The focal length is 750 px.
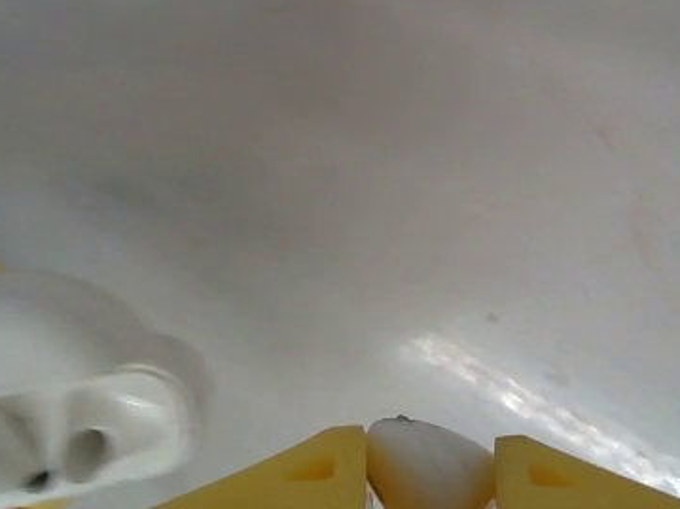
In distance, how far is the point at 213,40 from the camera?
24.2cm

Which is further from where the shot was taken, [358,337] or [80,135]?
[80,135]

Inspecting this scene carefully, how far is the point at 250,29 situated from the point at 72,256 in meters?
0.12

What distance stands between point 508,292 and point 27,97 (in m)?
0.21

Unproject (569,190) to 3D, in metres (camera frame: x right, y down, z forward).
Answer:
(0.058, -0.016, 0.182)

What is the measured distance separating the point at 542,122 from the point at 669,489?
97mm

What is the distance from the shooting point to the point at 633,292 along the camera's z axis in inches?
6.96

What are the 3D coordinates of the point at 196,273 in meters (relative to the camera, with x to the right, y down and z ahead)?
(-0.048, 0.006, 0.262)

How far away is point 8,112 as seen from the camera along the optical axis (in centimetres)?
30.9

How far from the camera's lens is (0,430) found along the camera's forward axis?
123mm

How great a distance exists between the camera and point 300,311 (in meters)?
0.24

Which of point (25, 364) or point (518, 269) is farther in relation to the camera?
point (518, 269)

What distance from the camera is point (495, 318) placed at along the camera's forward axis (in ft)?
0.66

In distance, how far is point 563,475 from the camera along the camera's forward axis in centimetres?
7.9

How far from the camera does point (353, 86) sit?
0.21 metres

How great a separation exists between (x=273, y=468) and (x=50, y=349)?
4.5 cm

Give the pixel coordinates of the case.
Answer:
(21, 415)

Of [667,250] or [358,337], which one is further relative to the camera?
[358,337]
